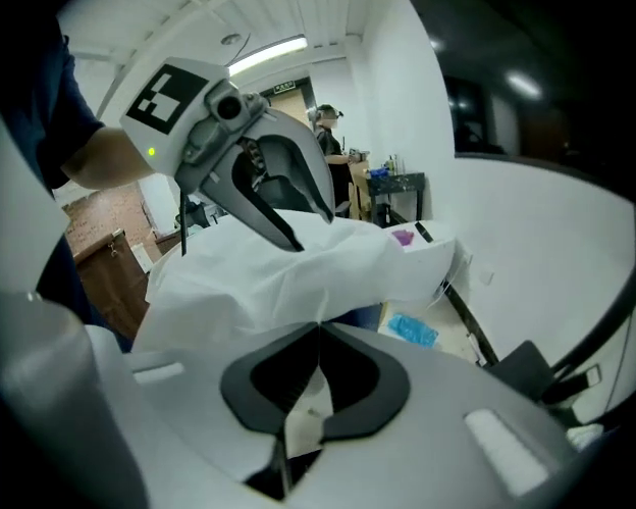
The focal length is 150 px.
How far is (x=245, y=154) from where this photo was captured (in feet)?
0.354

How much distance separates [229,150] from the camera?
0.328 feet

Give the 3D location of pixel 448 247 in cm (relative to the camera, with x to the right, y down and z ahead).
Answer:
(80.4, -3.6, 77.2)

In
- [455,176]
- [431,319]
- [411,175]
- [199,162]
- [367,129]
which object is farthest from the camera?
[367,129]

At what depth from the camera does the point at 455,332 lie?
73.4cm

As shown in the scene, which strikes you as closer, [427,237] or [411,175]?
[427,237]

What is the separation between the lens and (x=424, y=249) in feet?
2.582

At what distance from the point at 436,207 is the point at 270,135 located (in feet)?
4.369

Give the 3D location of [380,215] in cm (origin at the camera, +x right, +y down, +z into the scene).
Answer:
(62.1, -38.2, 142.8)

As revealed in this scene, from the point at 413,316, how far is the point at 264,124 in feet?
4.063

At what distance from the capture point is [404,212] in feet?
5.013

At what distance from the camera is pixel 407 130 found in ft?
3.439

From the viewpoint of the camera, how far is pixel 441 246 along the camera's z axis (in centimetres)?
76.4

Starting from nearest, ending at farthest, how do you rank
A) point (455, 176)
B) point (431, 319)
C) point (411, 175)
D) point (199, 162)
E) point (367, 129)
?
point (199, 162), point (455, 176), point (431, 319), point (411, 175), point (367, 129)

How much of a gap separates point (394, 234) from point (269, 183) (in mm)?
869

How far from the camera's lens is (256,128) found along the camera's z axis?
10.1 cm

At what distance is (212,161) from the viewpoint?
0.320ft

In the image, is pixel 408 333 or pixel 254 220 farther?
pixel 408 333

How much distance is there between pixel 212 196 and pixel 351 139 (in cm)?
253.8

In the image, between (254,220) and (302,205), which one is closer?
(254,220)

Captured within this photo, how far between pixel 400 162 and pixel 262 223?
187.0 centimetres

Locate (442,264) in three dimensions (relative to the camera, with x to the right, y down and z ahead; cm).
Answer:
(80.5, 7.4, 82.9)

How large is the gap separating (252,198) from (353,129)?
2.553 metres
